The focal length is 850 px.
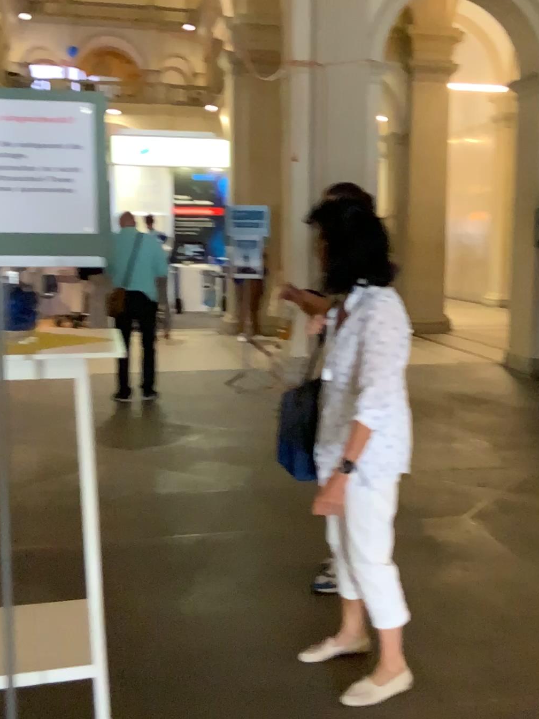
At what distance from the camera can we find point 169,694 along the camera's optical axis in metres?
2.81

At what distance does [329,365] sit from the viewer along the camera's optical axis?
8.95 ft

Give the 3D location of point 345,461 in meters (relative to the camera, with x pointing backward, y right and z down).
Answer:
(-2.65, 0.24, 0.32)

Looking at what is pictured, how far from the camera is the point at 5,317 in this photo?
244 centimetres

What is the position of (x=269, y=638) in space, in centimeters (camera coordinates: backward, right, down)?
(-316, 0, 102)

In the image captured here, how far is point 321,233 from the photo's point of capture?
2596 mm

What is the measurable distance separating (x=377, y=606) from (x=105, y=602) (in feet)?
4.03

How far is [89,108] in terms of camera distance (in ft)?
6.39

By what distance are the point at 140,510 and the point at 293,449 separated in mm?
2083

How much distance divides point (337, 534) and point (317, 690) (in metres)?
0.50

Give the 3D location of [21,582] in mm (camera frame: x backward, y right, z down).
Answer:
(-3658, -1040, 932)

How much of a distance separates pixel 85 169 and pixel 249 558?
2.47 metres

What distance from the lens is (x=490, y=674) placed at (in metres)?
2.91

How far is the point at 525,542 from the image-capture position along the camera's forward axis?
4.13 meters

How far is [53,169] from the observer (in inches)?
76.8

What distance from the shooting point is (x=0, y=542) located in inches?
83.6
